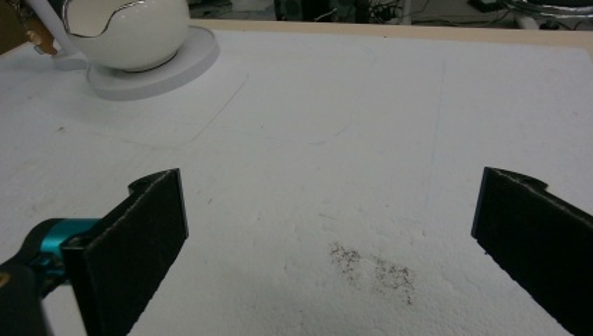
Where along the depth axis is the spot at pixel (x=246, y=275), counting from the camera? The depth is 18.6 cm.
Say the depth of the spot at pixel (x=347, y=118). About 27.4 cm.
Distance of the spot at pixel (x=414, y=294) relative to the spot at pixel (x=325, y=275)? Just about 5.0 cm.
